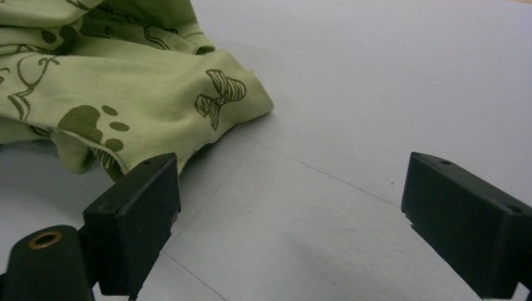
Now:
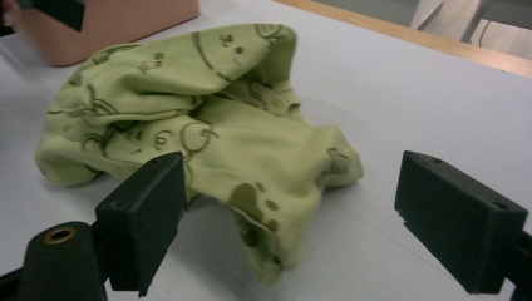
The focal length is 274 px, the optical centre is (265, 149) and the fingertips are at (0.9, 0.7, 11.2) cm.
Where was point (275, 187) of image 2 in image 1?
[134, 112]
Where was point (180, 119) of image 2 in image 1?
[22, 54]
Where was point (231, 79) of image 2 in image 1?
[88, 7]
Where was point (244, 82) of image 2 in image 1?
[136, 25]
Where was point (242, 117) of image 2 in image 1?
[119, 53]
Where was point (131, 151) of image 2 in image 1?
out of view
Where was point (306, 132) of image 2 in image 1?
[194, 61]
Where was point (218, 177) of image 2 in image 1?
[54, 104]
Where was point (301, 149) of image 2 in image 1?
[179, 75]
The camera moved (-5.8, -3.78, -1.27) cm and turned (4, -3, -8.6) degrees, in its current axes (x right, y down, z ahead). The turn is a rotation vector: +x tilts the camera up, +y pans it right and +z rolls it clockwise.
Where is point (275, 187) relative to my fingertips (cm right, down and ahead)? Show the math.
In image 1: (134, 112)
Lens distortion: small
Corrected for the turn = (134, 112) rotated by (-4, 3, 8.6) degrees = (158, 114)
Disparity in x = 158 - 275 = -117 px
Pixels from centre = 158 - 265 = -107 px
Depth = (focal length * move right - pixels from centre * move ahead) / disparity = (274 * (-5.8) - (-107) * (-1.27)) / (-117) = (-1589.2 - 135.89) / (-117) = -1725.09 / (-117) = 14.7 cm
Right of the camera = (x - centre x) * depth / focal length = (275 - 265) * 14.7 / 274 = 0.5 cm
Down from the camera = (y - centre y) * depth / focal length = (187 - 149) * 14.7 / 274 = 2.0 cm
Offset = (right, down, depth) - fingertips = (0.5, 2.0, 14.7) - (0.9, 0.7, 11.2) = (-0.4, 1.3, 3.5) cm
Would the fingertips close on that exact spot? no
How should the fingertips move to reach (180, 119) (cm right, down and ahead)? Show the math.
In image 1: (22, 54)
Lens distortion: small
Corrected for the turn = (22, 54) rotated by (-4, 3, 8.6) degrees = (66, 47)
Disparity in x = 66 - 180 = -114 px
Pixels from centre = 66 - 265 = -199 px
Depth = (focal length * move right - pixels from centre * move ahead) / disparity = (274 * (-5.8) - (-199) * (-1.27)) / (-114) = (-1589.2 - 252.73) / (-114) = -1841.93 / (-114) = 16.2 cm
Right of the camera = (x - centre x) * depth / focal length = (180 - 265) * 16.2 / 274 = -5.0 cm
Down from the camera = (y - centre y) * depth / focal length = (119 - 149) * 16.2 / 274 = -1.8 cm
Offset = (right, down, depth) - fingertips = (-5.0, -1.8, 16.2) - (0.9, 0.7, 11.2) = (-5.9, -2.5, 5.0) cm
Would the fingertips close on that exact spot? no
